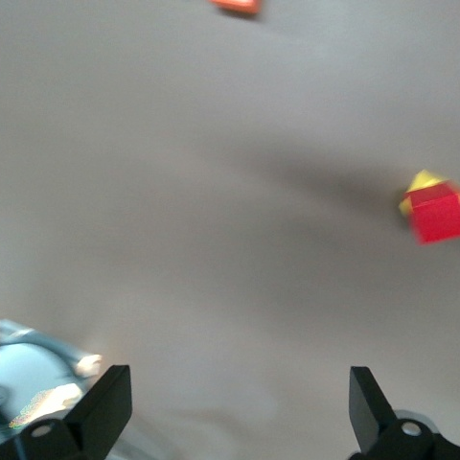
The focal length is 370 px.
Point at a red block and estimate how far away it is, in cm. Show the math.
Pixel: (439, 216)
Opposite edges: (432, 186), (444, 239)
Span in pixels = √((444 − 432)² + (239 − 186)²) = 54 px
Real span ≈ 6.1 cm
Depth = focal length × real span / span in pixels = 370 × 6.1 / 54 = 41.8 cm
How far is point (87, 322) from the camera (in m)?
0.648
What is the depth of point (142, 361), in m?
0.667
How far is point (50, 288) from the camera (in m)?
0.631
